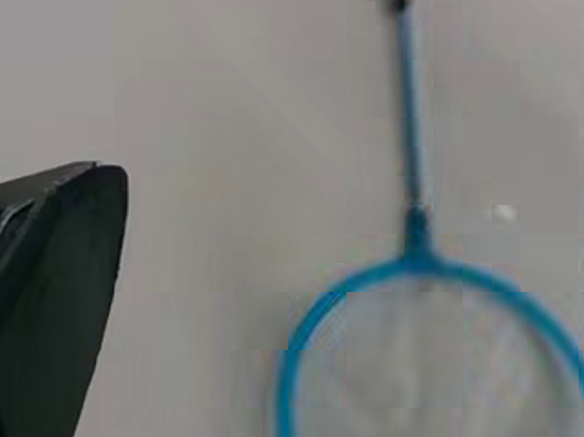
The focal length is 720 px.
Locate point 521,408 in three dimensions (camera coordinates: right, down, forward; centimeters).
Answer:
(4.9, 4.1, 15.6)

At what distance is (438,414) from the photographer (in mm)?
158

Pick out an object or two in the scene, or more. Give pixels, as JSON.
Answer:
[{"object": "net", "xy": [418, 240]}]

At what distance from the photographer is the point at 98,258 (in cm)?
9.1

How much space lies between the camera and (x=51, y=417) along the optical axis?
76mm

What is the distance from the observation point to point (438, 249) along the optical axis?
0.17 metres

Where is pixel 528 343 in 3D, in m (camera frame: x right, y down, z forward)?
(0.053, 0.028, 0.160)

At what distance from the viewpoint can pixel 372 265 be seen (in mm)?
167

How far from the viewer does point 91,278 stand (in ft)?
0.29

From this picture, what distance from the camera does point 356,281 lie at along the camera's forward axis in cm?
16.6

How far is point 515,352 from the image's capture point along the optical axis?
160mm
